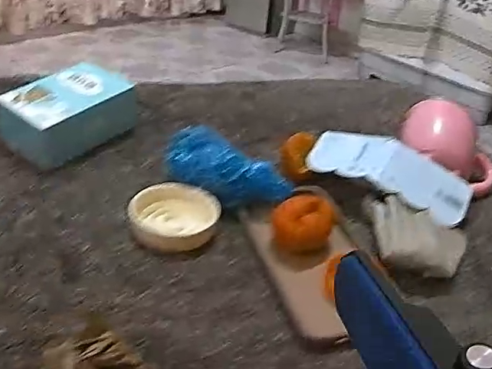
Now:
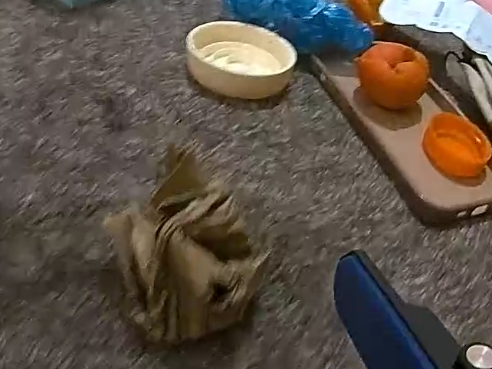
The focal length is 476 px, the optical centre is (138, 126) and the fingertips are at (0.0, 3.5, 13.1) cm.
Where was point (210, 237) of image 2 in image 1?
[105, 366]
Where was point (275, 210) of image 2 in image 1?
[177, 343]
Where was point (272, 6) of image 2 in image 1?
[203, 170]
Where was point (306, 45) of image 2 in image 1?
[233, 200]
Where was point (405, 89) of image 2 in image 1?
[306, 237]
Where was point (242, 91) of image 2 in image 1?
[171, 246]
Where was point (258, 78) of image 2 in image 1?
[182, 237]
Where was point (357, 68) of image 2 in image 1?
[273, 218]
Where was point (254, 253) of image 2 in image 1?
out of view
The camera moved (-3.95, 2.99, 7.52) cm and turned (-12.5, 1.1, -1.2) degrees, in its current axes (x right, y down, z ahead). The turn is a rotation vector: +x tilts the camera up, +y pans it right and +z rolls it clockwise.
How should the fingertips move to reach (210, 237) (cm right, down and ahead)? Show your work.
In image 1: (105, 366)
Lens distortion: large, but it has little effect on this depth
With the camera's turn undone = (105, 366) rotated by (12.5, -1.1, 1.2) degrees = (95, 246)
Disparity in x = 95 - 210 = -115 px
Pixels from centre = 95 - 138 = -43 px
Depth = (focal length * move right - pixels from centre * move ahead) / disparity = (476 * (-3.95) - (-43) * 7.52) / (-115) = (-1880.2 - (-323.36)) / (-115) = -1556.84 / (-115) = 13.5 cm
Right of the camera = (x - centre x) * depth / focal length = (210 - 138) * 13.5 / 476 = 2.0 cm
Down from the camera = (y - centre y) * depth / focal length = (237 - 126) * 13.5 / 476 = 3.1 cm
From the fingertips = (right, down, depth) - fingertips = (2.0, 3.1, 13.5) - (0.0, 3.5, 13.1) = (2.0, -0.4, 0.4) cm
Between the fingers? maybe
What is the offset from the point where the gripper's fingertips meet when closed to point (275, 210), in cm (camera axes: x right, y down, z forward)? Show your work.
In image 1: (177, 343)
Lens distortion: large, but it has little effect on this depth
With the camera's turn undone = (177, 343) rotated by (12.5, -1.1, 1.2) degrees = (162, 228)
Disparity in x = 162 - 275 = -113 px
Pixels from centre = 162 - 138 = 24 px
Depth = (focal length * move right - pixels from centre * move ahead) / disparity = (476 * (-3.95) - 24 * 7.52) / (-113) = (-1880.2 - 180.48) / (-113) = -2060.68 / (-113) = 18.2 cm
Right of the camera: about 5.5 cm
Down from the camera: about 3.3 cm
From the fingertips = (right, down, depth) - fingertips = (5.5, 3.3, 18.2) - (0.0, 3.5, 13.1) = (5.5, -0.2, 5.1) cm
Between the fingers? no
